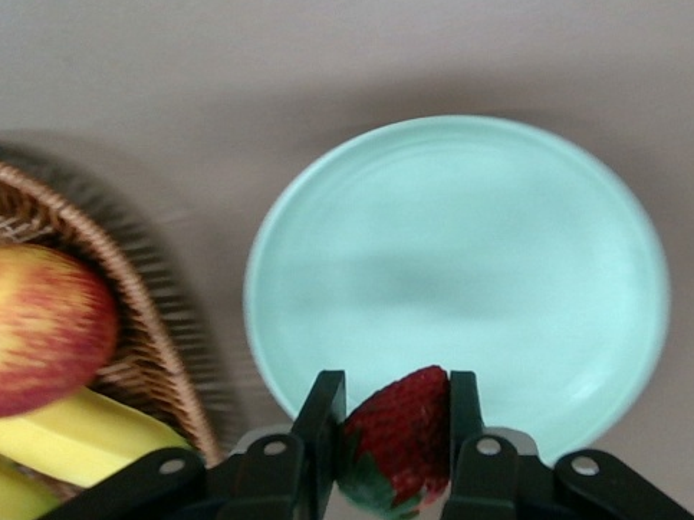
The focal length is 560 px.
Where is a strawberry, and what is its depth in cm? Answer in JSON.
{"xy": [394, 463], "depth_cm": 12.7}
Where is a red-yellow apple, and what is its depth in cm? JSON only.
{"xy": [40, 312], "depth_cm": 22.7}
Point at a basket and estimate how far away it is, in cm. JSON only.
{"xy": [12, 207], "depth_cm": 26.3}
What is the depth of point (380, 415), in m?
0.136
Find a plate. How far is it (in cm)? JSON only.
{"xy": [459, 243], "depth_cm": 27.4}
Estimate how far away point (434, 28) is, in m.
0.247
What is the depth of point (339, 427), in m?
0.148
